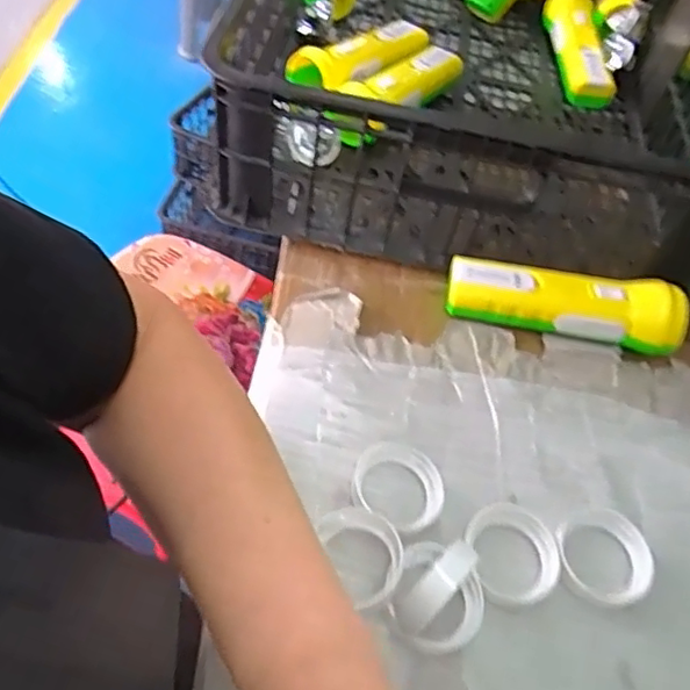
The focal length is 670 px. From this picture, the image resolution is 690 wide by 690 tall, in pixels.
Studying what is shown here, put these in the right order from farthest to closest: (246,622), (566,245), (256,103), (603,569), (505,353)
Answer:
(566,245) > (505,353) > (256,103) > (603,569) > (246,622)

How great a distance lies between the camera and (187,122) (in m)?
1.361

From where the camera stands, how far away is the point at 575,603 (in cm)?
37.7

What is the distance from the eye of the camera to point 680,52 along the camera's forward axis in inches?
24.32

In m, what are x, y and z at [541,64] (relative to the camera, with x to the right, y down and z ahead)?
(0.203, -0.290, 0.691)

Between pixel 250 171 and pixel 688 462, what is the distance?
356 mm

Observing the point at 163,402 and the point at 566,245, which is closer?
the point at 163,402

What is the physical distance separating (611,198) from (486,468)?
0.298 meters

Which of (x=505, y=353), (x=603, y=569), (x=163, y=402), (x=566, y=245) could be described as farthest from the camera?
(x=566, y=245)

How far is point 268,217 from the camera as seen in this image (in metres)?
0.519

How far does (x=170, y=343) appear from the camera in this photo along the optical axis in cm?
33.3

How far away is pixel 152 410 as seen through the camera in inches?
12.14

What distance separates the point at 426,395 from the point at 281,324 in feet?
0.372

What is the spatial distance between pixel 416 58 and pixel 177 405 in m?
0.449

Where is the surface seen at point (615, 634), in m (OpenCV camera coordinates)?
(0.144, 0.154, 0.370)

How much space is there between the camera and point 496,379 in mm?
468

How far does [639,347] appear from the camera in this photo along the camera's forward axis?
47.5 centimetres

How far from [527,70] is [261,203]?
354mm

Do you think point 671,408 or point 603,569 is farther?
point 671,408

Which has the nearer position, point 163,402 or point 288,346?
point 163,402

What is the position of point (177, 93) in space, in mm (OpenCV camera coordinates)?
(-499, -748, 1957)

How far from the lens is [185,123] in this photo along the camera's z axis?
1.363 meters

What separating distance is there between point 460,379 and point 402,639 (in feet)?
0.589
